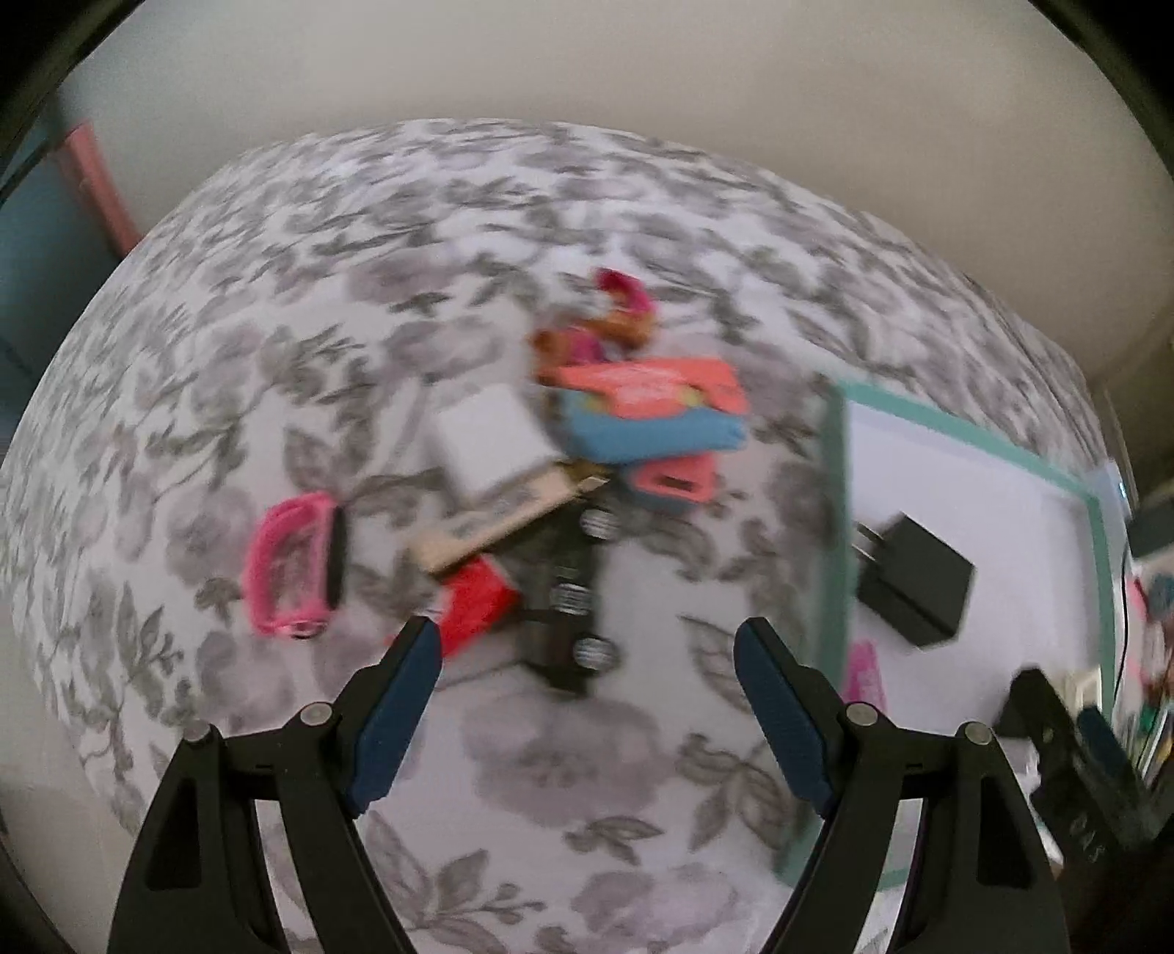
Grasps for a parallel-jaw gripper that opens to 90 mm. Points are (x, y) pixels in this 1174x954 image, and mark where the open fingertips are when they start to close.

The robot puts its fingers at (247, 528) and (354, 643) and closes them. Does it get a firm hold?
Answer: Yes

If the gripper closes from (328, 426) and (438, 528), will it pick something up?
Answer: No

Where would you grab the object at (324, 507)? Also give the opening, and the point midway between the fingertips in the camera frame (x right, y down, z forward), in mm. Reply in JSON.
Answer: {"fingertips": [[243, 569], [366, 567]], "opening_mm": 70, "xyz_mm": [-126, 28, 168]}

